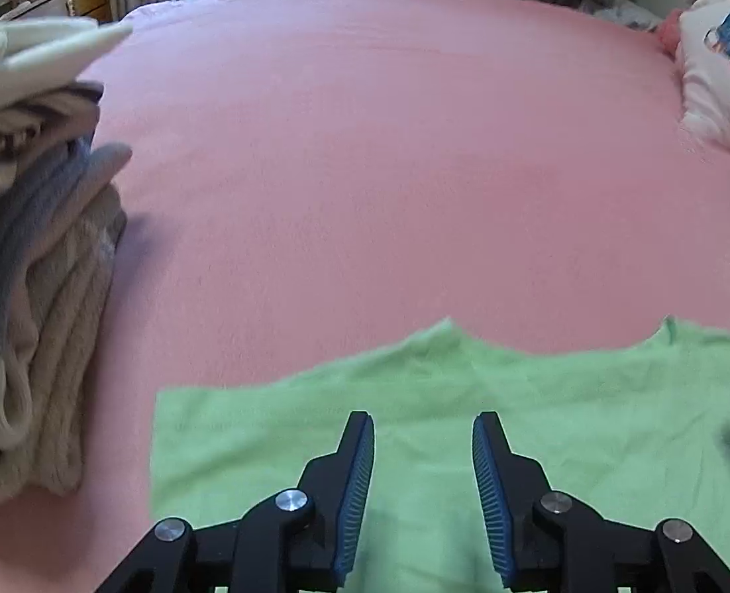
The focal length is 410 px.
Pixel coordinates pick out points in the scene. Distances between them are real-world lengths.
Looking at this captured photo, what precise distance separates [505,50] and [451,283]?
1.733 ft

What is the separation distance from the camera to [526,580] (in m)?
0.057

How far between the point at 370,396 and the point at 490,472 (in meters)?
0.105

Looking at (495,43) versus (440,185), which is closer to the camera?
(440,185)

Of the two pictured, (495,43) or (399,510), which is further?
(495,43)

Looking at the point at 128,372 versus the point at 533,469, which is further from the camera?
the point at 128,372

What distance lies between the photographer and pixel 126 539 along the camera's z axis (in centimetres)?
14.4

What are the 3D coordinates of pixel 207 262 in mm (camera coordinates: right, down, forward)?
(-100, -23, 246)

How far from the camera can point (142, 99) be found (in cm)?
40.4

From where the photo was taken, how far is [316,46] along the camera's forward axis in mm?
499

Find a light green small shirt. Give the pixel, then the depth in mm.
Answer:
(551,435), 180 mm

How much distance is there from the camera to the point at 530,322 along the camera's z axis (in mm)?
225

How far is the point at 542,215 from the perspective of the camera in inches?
11.31

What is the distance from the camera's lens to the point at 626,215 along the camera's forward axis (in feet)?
0.983

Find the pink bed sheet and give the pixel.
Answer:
(386, 171)

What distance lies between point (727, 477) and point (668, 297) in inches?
5.59

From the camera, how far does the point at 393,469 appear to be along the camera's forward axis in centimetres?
17.0

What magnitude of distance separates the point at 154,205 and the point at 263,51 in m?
0.340

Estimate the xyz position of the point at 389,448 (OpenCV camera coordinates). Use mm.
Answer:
(10, 68, 175)
